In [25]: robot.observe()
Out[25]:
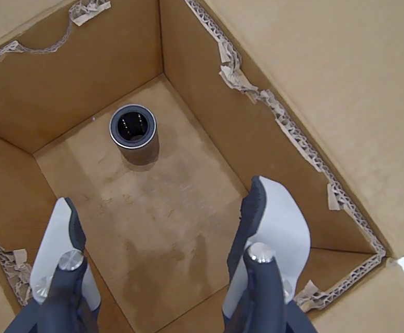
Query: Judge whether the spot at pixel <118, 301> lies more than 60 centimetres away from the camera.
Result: no
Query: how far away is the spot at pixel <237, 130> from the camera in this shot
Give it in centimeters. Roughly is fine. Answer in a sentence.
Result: It's about 26 centimetres away.
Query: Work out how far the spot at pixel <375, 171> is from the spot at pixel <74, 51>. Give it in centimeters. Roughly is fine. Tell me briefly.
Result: Just about 27 centimetres.
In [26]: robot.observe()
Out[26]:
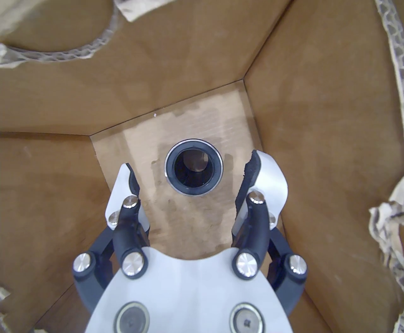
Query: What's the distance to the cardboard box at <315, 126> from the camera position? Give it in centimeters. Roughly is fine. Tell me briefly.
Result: 9 centimetres, roughly.
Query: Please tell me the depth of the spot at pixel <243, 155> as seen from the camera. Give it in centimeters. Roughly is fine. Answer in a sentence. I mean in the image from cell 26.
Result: It's 19 centimetres away.
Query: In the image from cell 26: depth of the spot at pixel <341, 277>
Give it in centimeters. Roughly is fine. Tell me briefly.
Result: Approximately 10 centimetres.
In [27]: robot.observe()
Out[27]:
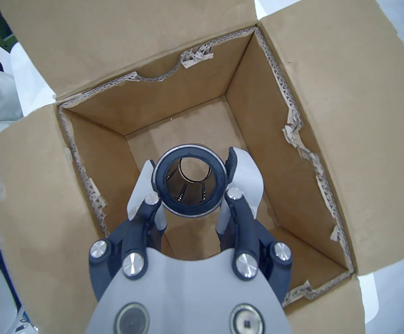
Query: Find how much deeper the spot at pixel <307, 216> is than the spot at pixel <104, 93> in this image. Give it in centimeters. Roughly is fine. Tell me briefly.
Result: Just about 4 centimetres.
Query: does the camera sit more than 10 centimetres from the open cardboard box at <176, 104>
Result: yes
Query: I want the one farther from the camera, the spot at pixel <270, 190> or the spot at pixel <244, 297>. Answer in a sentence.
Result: The spot at pixel <270, 190> lies farther out.
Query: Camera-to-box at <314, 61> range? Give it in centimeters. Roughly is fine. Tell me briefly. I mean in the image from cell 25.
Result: About 19 centimetres from the camera.
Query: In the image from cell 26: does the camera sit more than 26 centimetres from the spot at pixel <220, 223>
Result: no
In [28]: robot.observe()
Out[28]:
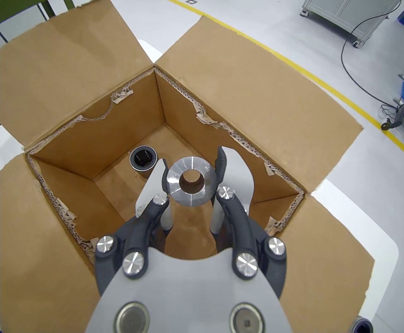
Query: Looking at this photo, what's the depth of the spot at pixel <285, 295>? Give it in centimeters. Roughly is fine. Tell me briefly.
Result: 14 centimetres from the camera.
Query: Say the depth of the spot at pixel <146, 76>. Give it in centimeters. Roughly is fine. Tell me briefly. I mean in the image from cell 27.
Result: Maybe 17 centimetres.
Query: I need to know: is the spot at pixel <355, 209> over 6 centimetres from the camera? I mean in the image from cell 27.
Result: yes
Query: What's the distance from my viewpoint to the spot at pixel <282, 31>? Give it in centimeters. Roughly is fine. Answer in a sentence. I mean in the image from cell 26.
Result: I'd say 9 centimetres.
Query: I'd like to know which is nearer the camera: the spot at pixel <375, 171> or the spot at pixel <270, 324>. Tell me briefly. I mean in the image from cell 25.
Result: The spot at pixel <270, 324>, it seems.
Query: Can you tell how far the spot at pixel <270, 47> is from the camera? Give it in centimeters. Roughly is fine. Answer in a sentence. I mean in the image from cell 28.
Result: Its depth is about 155 centimetres.
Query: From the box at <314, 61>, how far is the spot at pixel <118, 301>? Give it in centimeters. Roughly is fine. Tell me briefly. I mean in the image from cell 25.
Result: ~31 centimetres
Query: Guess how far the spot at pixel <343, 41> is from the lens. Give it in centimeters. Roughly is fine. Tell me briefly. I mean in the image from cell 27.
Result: 13 centimetres, roughly.
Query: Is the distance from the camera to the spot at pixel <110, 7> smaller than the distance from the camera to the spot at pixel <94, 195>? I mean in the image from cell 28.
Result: yes
